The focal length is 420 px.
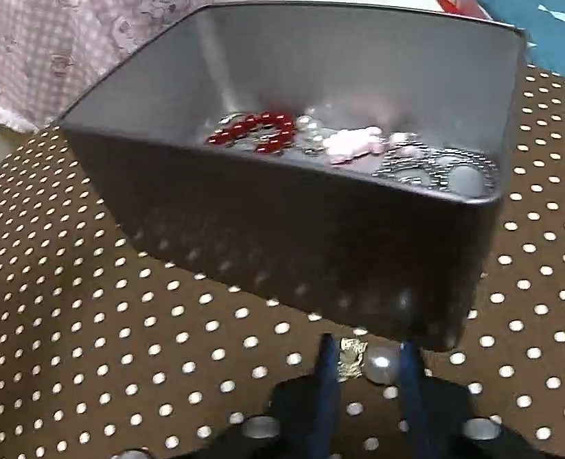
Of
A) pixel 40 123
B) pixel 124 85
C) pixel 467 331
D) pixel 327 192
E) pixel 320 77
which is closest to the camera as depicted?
pixel 327 192

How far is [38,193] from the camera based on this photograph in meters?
0.23

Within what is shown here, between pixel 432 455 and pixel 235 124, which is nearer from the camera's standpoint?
pixel 432 455

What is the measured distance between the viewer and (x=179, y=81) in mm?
177

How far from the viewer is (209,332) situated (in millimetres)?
145

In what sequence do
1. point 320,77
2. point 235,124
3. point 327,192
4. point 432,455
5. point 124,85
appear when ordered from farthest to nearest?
point 235,124 → point 320,77 → point 124,85 → point 327,192 → point 432,455

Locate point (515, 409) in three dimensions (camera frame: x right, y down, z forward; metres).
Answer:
(0.067, 0.054, 0.104)

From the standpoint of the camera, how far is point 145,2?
2.348 feet

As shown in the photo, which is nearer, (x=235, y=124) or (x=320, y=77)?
(x=320, y=77)

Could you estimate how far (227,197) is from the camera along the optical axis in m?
0.11

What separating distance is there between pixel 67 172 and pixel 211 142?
0.335 feet

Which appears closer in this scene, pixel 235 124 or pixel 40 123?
pixel 235 124

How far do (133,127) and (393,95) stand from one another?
0.351ft

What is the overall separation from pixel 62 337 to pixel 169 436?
6.8cm

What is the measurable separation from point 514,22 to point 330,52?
973 mm

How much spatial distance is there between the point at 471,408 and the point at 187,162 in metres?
0.09

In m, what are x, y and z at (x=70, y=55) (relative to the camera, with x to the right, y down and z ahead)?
(-0.408, -0.317, 0.670)

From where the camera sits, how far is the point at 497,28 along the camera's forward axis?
0.12 metres

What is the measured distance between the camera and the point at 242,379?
131 mm

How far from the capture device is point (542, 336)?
0.380 ft

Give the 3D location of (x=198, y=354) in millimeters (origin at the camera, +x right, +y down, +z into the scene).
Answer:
(-30, 42, 140)

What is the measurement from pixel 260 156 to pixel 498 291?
0.10 metres

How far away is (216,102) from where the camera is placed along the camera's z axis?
20.2cm
